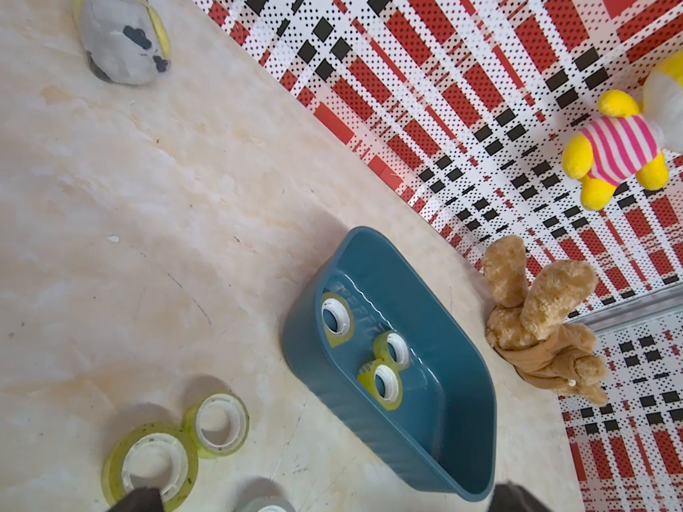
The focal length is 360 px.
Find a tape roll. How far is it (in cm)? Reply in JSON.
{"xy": [152, 460], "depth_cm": 21.6}
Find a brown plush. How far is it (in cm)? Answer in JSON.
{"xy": [549, 348], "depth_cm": 54.8}
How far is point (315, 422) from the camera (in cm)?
30.7
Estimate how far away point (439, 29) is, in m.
0.440
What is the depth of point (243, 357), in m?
0.283
